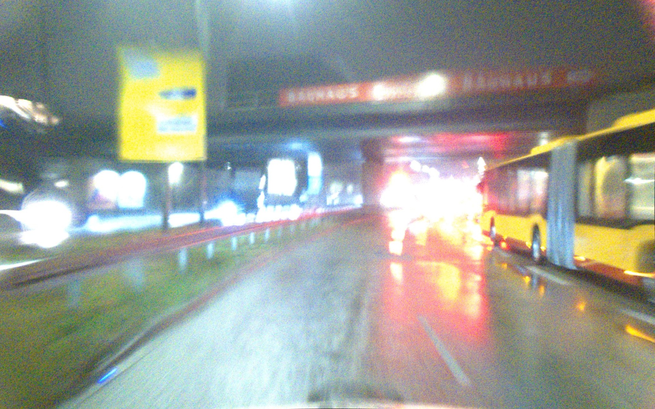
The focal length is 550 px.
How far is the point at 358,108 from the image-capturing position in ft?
104

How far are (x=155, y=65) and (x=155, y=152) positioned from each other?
7.55 feet

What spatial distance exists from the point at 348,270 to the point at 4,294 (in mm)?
8539

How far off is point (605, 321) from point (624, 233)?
2.43 m

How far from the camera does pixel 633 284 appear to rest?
8892mm

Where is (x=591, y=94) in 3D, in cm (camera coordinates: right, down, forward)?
(1276, -499, 2714)

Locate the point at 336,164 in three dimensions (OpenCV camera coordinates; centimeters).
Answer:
(20, -189, 2950)

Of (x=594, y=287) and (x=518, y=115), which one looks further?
(x=518, y=115)

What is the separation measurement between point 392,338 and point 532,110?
26.7 meters

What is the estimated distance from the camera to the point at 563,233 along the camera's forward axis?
1238cm

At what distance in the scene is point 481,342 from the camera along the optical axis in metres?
6.37

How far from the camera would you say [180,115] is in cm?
1531

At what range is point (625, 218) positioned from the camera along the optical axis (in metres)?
9.90

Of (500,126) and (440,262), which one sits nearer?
(440,262)

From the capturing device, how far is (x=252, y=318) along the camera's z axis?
7.36 metres

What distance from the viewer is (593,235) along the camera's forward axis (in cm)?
1070

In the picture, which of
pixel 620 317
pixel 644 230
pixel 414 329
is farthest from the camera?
pixel 644 230

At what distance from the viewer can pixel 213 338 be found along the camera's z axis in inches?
250

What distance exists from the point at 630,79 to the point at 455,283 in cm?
2141

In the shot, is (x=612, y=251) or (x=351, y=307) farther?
(x=612, y=251)

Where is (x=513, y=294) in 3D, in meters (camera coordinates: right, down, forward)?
(3.21, 1.59, 9.79)

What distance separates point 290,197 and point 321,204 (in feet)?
5.69

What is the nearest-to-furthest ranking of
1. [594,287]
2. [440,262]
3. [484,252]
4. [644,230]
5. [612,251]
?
[644,230] < [612,251] < [594,287] < [440,262] < [484,252]
